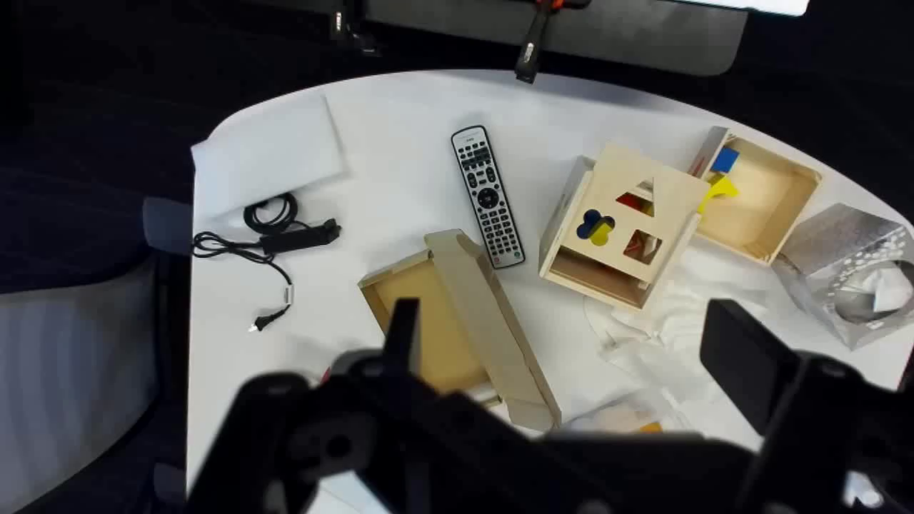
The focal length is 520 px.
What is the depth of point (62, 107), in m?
1.488
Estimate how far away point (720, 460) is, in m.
0.086
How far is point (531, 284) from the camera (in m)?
0.788
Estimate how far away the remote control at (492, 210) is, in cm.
73.9
